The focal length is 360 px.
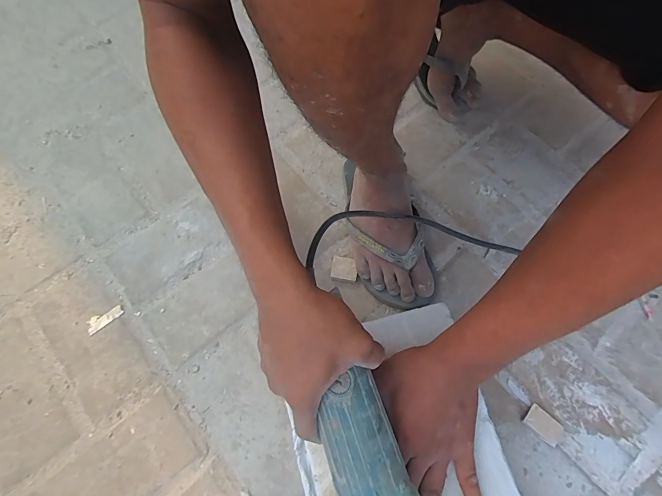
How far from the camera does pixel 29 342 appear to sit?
482mm

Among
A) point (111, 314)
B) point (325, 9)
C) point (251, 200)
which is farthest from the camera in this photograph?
point (111, 314)

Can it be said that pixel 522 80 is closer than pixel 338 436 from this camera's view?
No

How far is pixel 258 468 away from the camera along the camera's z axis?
425mm

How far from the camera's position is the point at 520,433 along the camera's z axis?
1.405 ft

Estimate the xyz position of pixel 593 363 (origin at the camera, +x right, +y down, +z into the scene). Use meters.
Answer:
(0.333, 0.147, 0.455)

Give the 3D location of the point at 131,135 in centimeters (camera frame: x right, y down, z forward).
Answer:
(-33.4, -18.9, 60.2)

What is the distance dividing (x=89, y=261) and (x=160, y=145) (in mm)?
215

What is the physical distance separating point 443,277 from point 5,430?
0.590 m

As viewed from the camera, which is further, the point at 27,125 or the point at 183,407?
the point at 27,125

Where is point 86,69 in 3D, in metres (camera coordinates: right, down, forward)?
(-0.448, -0.326, 0.656)

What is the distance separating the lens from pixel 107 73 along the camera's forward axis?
2.145 ft

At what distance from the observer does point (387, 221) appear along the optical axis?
0.462 metres

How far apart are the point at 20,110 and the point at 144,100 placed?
20.9 cm

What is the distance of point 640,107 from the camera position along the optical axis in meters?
0.380

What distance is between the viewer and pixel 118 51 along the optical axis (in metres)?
0.666

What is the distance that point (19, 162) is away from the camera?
0.586 metres

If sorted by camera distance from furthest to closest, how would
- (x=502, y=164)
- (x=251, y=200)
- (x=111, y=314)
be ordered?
(x=502, y=164) → (x=111, y=314) → (x=251, y=200)

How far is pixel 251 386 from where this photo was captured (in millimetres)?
456

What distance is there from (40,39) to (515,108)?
0.891 metres

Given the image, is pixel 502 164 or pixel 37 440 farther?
pixel 502 164

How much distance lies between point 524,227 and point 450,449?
337 mm

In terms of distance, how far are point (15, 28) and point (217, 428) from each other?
2.761ft
